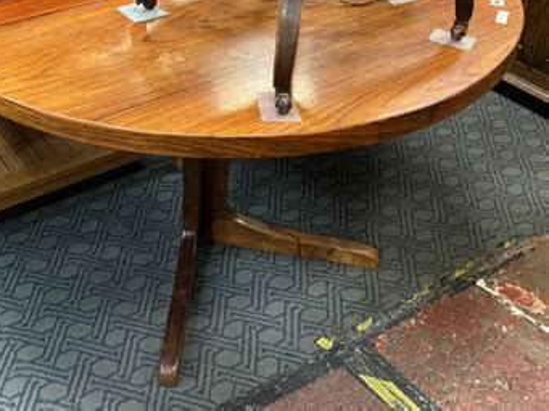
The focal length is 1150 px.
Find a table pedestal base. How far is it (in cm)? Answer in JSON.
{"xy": [239, 234], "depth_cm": 252.9}
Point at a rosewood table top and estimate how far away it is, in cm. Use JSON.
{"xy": [184, 65], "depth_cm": 196.0}
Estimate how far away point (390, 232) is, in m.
2.612
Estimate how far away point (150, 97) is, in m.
1.878
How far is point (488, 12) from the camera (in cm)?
210.3
